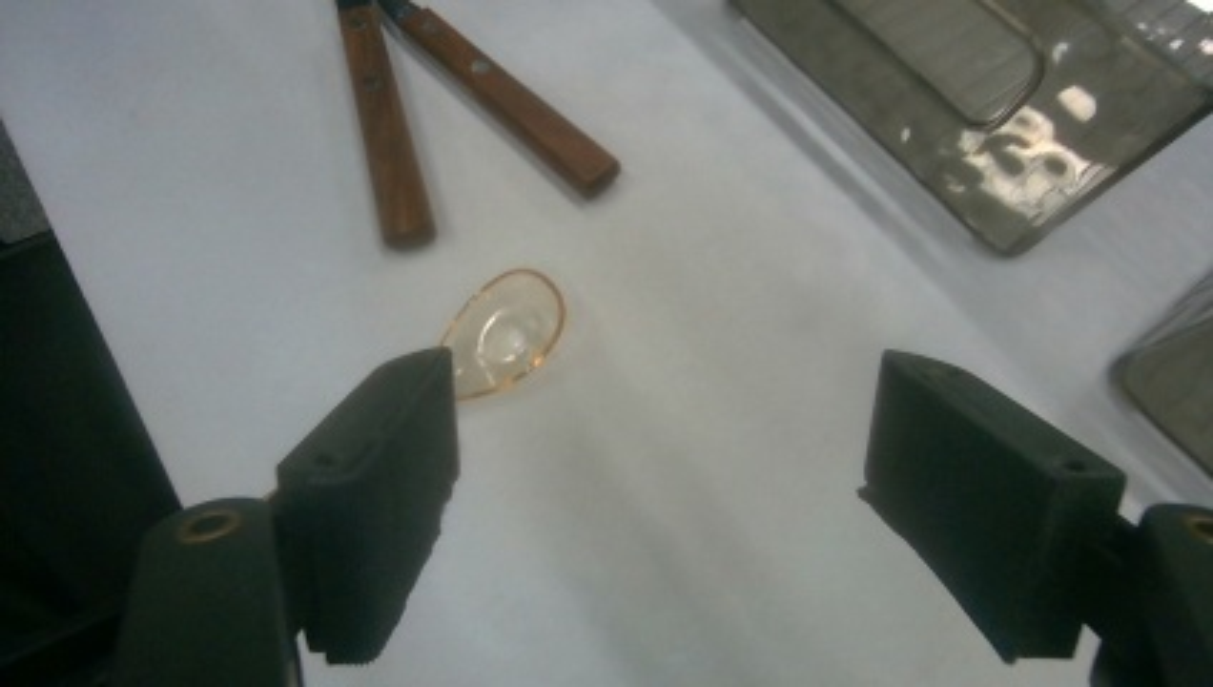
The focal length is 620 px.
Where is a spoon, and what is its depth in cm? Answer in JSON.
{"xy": [507, 324], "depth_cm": 18.8}
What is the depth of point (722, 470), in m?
0.175
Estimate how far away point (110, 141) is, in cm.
20.2
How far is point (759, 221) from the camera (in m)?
0.209
